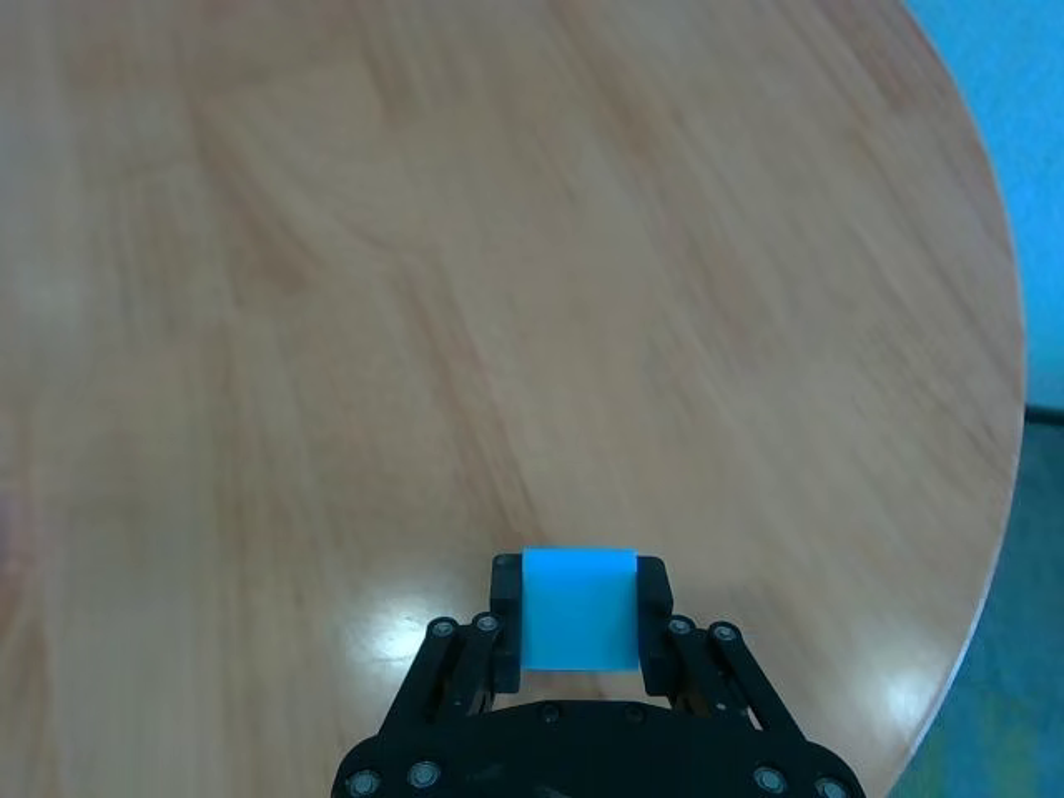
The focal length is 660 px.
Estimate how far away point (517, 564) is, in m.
0.165
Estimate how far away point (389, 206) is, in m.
0.251
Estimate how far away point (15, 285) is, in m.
0.238
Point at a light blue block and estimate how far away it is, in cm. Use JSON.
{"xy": [577, 591], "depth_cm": 16.1}
